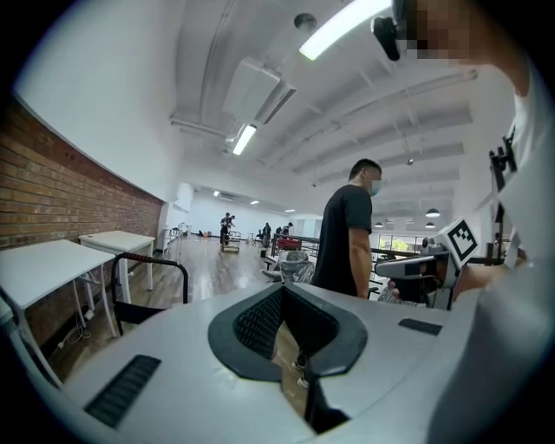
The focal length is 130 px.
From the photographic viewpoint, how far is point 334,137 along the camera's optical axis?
9.106ft

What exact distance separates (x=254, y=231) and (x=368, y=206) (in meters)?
5.50

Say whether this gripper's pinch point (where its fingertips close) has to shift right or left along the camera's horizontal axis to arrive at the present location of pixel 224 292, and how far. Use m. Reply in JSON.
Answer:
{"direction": "left", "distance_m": 0.886}

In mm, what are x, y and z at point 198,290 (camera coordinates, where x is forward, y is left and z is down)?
(1703, 1265, 1071)

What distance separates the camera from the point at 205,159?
11.241 feet

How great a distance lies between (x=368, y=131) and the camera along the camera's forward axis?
230.0 cm

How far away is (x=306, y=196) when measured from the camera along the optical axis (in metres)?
5.26

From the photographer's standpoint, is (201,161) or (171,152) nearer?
(171,152)

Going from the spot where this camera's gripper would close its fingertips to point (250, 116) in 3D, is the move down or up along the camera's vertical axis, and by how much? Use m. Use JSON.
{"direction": "up", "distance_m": 1.637}

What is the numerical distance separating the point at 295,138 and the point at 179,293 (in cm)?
386.5

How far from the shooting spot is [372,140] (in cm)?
250.6

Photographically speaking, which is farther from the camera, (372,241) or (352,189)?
(372,241)

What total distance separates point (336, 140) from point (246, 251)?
499.0 centimetres

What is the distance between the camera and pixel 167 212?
290.3cm

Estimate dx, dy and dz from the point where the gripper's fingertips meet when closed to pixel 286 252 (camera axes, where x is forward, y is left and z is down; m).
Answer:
(1.872, -0.098, 0.435)

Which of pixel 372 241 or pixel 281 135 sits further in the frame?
pixel 372 241

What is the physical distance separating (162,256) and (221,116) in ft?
11.53

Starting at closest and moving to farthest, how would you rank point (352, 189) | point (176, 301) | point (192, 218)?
point (352, 189)
point (176, 301)
point (192, 218)

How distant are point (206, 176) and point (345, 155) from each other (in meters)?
4.00

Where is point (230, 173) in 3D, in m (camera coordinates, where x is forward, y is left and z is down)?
(3.820, 1.548, -1.511)

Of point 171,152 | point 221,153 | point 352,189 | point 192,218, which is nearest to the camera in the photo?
point 352,189

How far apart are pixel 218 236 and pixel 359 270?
241.58 inches

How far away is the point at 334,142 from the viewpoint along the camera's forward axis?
9.723 ft

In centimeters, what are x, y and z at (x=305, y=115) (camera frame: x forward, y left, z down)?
(220.4, -52.3, -213.6)

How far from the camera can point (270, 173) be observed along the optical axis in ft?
14.87

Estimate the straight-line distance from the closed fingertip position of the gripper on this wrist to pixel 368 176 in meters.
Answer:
0.91

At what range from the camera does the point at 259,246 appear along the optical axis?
5.48m
